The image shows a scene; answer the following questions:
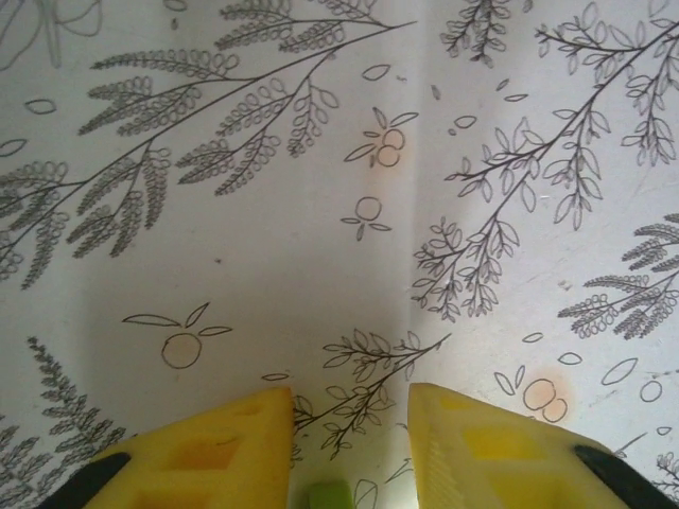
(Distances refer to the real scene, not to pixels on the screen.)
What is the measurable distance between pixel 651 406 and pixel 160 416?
124 millimetres

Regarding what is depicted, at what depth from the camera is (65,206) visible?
0.281ft

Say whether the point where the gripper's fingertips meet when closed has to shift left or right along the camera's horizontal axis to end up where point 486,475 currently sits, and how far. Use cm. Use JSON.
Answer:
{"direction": "right", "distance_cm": 1.8}

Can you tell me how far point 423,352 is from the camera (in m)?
0.099

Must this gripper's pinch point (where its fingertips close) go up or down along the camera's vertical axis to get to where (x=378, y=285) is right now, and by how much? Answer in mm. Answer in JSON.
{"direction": "up", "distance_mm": 27}

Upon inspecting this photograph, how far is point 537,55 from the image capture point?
3.84 inches

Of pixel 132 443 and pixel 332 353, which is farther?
pixel 332 353

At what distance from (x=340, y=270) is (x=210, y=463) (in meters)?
0.046

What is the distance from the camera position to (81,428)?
8.9 centimetres

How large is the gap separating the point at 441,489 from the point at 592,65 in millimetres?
101

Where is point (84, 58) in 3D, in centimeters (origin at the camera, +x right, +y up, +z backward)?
(-5.3, 4.0, -8.4)

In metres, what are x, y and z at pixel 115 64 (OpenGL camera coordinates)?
(-0.047, 0.040, -0.085)

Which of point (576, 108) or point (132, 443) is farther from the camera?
point (576, 108)

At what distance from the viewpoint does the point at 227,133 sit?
89 mm

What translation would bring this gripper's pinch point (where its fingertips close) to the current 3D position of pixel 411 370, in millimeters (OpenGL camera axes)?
(14, 7, -5)

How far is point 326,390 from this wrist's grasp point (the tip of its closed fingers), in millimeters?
7

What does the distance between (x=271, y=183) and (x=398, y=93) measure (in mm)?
35

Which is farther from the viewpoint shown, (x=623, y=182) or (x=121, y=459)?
(x=623, y=182)

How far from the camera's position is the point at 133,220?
0.088 meters

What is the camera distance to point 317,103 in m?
0.091

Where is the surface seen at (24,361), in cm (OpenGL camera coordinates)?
(-6.7, -2.2, -8.6)

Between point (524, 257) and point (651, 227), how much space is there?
3.6 cm

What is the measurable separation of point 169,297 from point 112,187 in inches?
1.03

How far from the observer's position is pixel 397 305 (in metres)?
0.097

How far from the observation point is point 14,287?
0.280 feet
